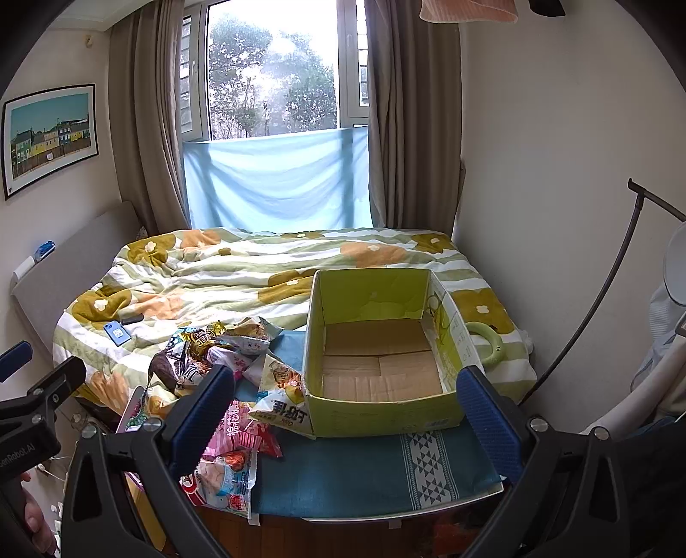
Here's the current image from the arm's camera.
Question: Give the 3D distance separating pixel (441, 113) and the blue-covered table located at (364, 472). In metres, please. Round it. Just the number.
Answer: 1.71

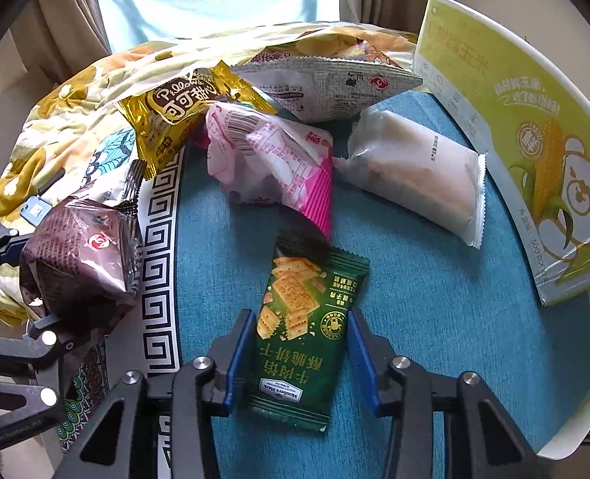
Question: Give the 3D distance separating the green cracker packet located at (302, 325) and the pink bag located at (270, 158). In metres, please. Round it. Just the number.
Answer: 0.08

